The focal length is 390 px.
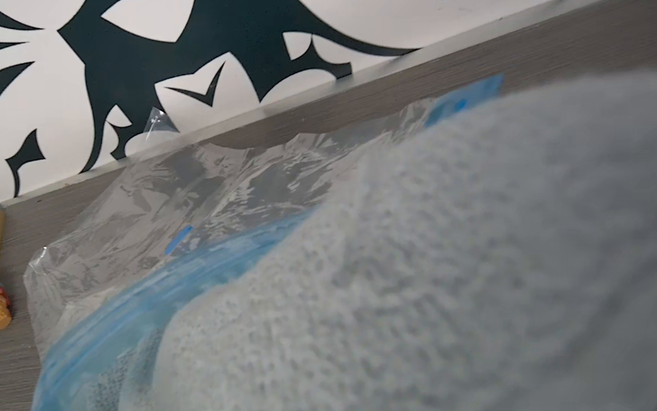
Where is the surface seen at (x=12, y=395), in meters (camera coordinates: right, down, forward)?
(-0.389, 0.221, 0.382)

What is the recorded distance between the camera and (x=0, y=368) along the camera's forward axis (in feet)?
1.32

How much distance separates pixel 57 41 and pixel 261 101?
256 mm

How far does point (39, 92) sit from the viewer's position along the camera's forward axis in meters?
0.43

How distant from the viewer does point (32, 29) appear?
1.223 ft

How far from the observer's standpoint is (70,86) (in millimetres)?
436

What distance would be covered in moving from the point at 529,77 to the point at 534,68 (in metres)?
0.01

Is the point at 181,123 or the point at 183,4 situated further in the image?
the point at 181,123

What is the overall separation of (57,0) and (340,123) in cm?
32.9

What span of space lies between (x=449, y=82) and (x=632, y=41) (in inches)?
5.65

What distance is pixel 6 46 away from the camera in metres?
0.38

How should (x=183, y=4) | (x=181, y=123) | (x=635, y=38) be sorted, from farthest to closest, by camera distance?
(x=181, y=123)
(x=635, y=38)
(x=183, y=4)

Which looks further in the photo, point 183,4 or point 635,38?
point 635,38

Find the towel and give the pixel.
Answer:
(441, 335)

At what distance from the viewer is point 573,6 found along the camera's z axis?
47.8 cm

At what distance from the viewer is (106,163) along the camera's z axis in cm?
54.8

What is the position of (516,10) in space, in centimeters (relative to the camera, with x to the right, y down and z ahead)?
(18.7, -19.0, 49.4)

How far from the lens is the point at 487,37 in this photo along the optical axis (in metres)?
0.48
